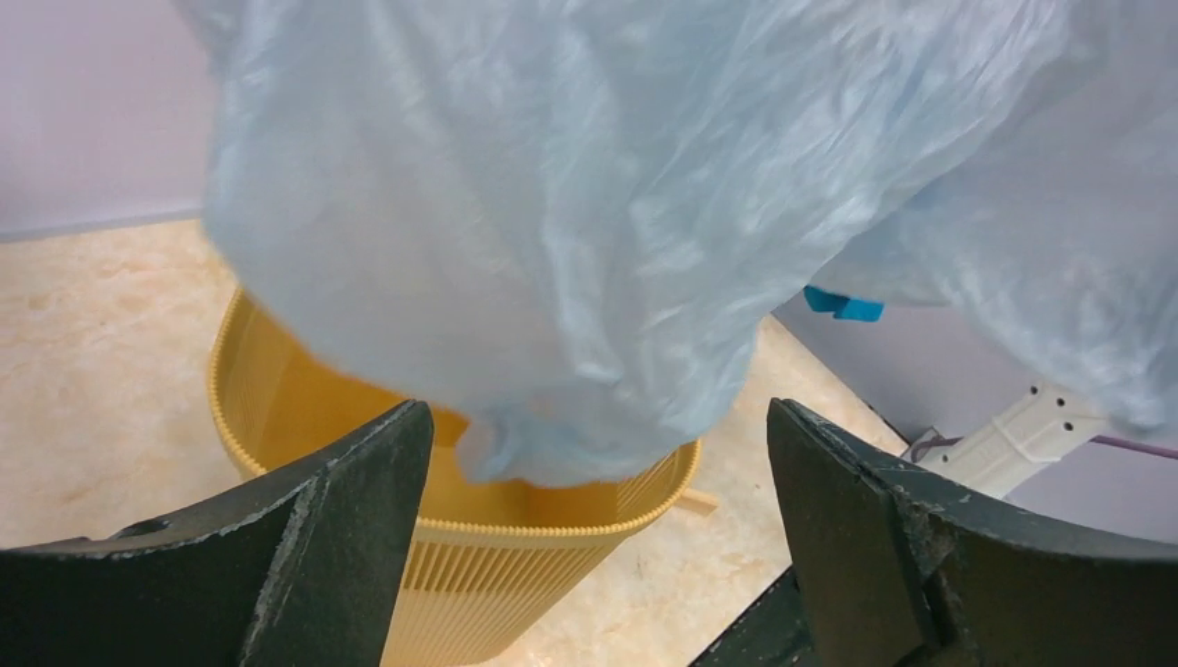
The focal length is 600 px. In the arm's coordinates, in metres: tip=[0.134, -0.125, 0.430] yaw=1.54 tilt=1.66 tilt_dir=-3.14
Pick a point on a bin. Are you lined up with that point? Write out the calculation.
Bin: pixel (513, 538)
Going straight down, the gripper lands: below the picture
Error right in the picture ≈ 0.005 m
Error up in the picture ≈ 0.030 m
Picture right, in the arm's axes = (cos(yaw), sin(yaw)) = (cos(1.54), sin(1.54)) = (0.031, 1.000)
Picture up, in the arm's axes = (-sin(yaw), cos(yaw)) = (-1.000, 0.031)
Move = error right × picture right + error up × picture up = 0.005 × (0.031, 1.000) + 0.030 × (-1.000, 0.031) = (-0.030, 0.006) m
Goal = tip + move = (0.134, -0.125) + (-0.030, 0.006) = (0.104, -0.119) m
Distance to move = √((-0.030)² + 0.006²) = 0.031 m
Lined up (within 0.02 m)? 0.031 ≥ 0.02, so no
